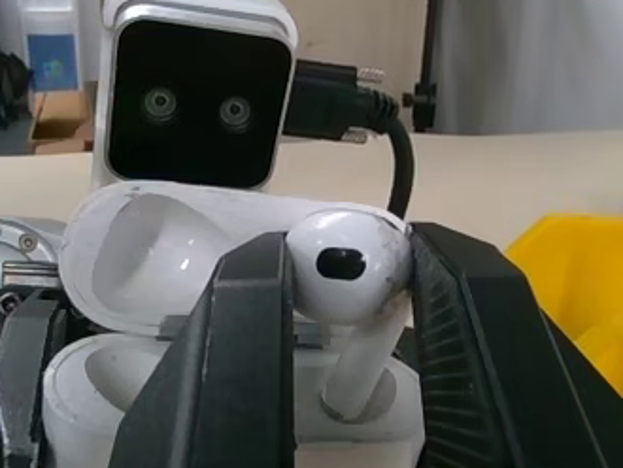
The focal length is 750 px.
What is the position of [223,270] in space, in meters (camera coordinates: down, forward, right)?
(0.004, 0.082, -0.010)

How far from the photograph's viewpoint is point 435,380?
7.9 centimetres

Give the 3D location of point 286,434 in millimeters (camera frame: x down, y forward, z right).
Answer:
(16, 62, -2)

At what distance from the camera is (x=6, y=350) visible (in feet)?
0.406

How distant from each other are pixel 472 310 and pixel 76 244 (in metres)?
0.077

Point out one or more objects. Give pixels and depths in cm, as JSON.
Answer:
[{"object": "earbuds", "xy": [350, 284], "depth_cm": 9.5}]

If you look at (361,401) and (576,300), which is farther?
(576,300)

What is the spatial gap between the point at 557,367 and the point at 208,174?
0.122 meters

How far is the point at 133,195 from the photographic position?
13.2 centimetres

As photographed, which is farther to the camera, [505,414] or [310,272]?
[310,272]

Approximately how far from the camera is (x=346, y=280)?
95 mm

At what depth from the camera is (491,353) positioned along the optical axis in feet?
0.225

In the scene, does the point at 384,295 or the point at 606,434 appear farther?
the point at 384,295

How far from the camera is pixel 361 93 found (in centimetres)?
18.8

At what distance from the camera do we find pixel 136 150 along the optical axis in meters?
0.171

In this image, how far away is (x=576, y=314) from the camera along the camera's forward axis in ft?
1.439

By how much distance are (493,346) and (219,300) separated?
0.027 m

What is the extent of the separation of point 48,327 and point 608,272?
1.212ft
